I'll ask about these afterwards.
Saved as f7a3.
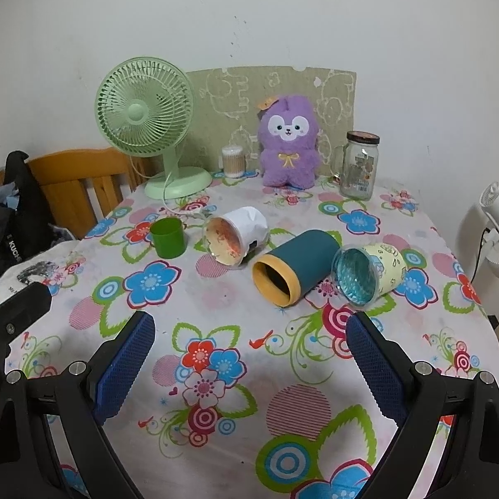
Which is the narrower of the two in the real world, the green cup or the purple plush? green cup
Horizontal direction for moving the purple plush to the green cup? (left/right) left
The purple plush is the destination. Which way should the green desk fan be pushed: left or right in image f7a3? right
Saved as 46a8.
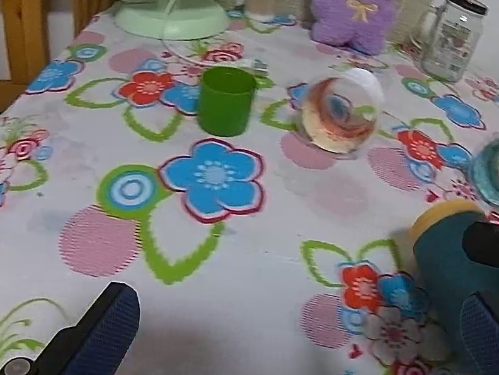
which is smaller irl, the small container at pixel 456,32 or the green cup green cup
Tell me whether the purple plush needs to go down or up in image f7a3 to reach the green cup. down
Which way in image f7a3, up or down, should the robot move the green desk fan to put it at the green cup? down
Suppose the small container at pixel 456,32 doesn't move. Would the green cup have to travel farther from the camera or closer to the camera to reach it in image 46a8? farther
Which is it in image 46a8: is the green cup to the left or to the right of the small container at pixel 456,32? left
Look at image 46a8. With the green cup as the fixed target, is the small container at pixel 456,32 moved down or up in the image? down
